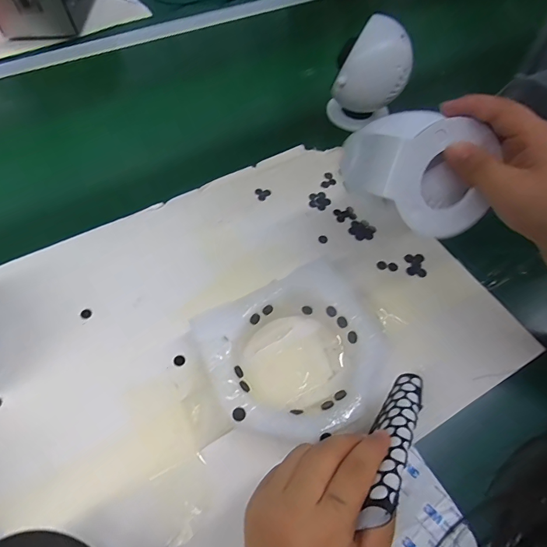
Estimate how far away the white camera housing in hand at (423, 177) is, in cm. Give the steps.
Edges: (341, 156), (500, 156)
Real span ≈ 12.0 cm
Span in pixels = 500 - 341 = 159 px
Focal length ≈ 380 px
Distance from the camera = focal length * real span / span in pixels = 380 * 12.0 / 159 = 28.7 cm
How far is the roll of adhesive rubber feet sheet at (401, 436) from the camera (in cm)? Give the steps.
Edges: (407, 373), (368, 529)
Real span ≈ 10.4 cm
Span in pixels = sqrt((407 - 368)^2 + (529 - 373)^2) = 161 px
Distance from the camera = focal length * real span / span in pixels = 380 * 10.4 / 161 = 24.5 cm
